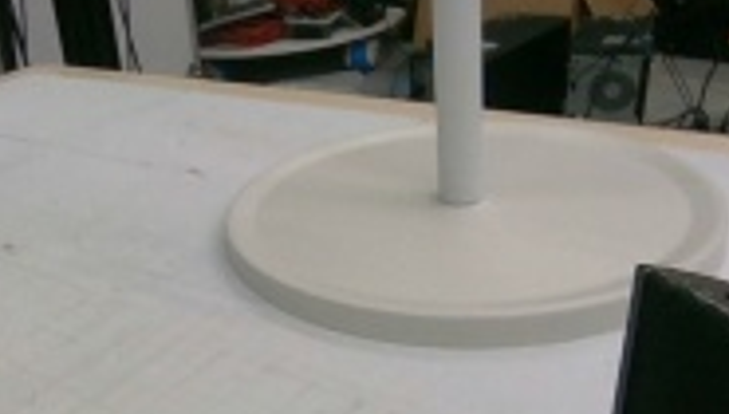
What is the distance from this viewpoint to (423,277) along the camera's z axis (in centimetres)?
32.8

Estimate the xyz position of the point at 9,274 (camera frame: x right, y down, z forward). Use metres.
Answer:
(-0.162, 0.030, 0.371)

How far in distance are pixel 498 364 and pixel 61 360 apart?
156mm

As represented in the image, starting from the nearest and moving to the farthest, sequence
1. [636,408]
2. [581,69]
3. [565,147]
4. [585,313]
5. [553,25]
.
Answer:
[636,408], [585,313], [565,147], [581,69], [553,25]

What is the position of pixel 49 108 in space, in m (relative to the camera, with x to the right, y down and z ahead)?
(-0.234, -0.075, 0.617)

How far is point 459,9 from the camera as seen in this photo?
1.167 feet

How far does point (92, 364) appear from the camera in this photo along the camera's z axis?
299 mm

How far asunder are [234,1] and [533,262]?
3.182 meters

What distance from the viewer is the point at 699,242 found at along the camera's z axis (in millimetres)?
345

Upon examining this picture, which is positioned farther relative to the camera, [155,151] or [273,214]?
[155,151]

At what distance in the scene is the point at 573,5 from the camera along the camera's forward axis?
261.2 centimetres

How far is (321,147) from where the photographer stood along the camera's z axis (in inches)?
18.48

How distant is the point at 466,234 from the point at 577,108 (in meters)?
1.560

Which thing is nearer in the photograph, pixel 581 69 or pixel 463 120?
pixel 463 120

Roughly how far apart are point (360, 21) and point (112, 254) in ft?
9.982

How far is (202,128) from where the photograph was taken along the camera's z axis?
552 mm

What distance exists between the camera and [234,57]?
10.000 ft

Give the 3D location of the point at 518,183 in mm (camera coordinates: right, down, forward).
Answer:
(66, -10, 408)

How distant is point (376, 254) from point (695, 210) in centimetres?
12.7

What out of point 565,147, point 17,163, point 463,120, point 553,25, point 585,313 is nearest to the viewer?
point 585,313

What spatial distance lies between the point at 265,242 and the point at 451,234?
76mm

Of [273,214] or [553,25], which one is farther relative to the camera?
[553,25]

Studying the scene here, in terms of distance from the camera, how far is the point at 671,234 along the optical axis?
0.351 metres
